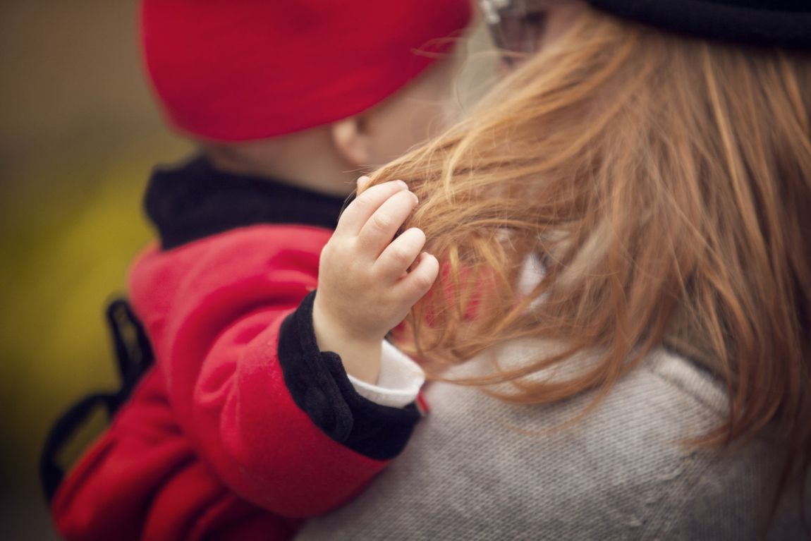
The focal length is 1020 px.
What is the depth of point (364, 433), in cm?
47.6
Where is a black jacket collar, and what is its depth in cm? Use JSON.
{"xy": [228, 203], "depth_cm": 63.8}
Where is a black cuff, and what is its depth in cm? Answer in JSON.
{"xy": [338, 393], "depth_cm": 46.2}
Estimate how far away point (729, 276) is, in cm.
49.0
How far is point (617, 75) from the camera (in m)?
0.520
